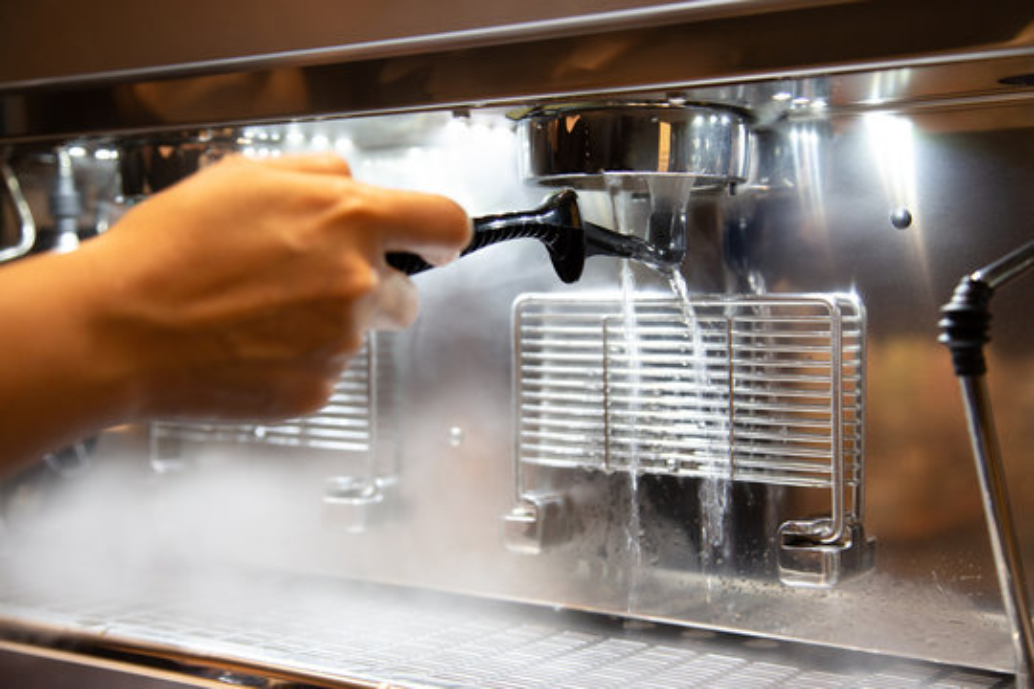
How far into the scene is the metal grate at pixel <697, 391>, counting from the camera (cm)? Format: JSON -> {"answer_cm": 66.2}
